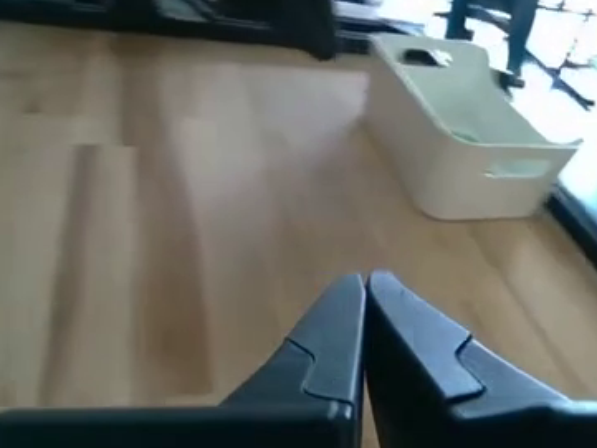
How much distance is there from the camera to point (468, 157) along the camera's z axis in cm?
40.2

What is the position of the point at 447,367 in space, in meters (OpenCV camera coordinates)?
(0.018, 0.018, 0.066)

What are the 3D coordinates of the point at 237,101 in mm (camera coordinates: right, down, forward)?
(-60, -122, 530)

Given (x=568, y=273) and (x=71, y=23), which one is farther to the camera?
(x=71, y=23)

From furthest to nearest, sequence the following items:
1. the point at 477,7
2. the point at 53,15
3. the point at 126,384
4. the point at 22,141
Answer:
1. the point at 477,7
2. the point at 53,15
3. the point at 22,141
4. the point at 126,384

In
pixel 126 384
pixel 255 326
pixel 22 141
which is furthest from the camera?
pixel 22 141

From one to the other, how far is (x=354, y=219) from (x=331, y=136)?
11.9 centimetres

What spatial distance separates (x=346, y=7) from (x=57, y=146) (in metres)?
0.479

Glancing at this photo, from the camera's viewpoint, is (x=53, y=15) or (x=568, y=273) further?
(x=53, y=15)

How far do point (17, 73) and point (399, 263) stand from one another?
383mm

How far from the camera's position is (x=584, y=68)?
3416mm

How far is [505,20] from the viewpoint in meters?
2.798

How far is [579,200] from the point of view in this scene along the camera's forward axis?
47.2 cm

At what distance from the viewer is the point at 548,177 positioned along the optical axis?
436mm

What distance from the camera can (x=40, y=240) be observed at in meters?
0.349

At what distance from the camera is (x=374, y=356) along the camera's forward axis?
8.8 cm

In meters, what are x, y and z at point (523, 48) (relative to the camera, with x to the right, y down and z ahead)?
(1.224, -0.953, 2.825)

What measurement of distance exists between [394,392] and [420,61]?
542mm

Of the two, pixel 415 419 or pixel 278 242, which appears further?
pixel 278 242

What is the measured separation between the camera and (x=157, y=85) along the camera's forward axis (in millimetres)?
525

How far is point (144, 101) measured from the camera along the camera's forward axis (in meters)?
0.497

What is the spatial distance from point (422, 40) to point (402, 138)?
138mm

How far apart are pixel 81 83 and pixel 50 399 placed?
325mm
